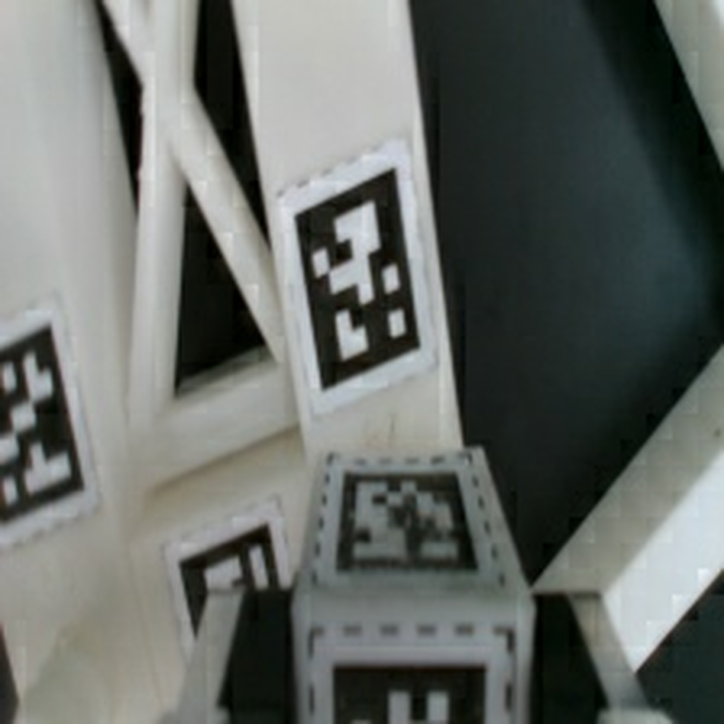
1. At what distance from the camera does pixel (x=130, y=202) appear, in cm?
12.0 centimetres
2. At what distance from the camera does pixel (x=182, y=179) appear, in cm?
11.0 centimetres
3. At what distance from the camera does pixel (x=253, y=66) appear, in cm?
8.9 centimetres
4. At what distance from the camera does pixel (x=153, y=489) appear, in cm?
11.0 centimetres
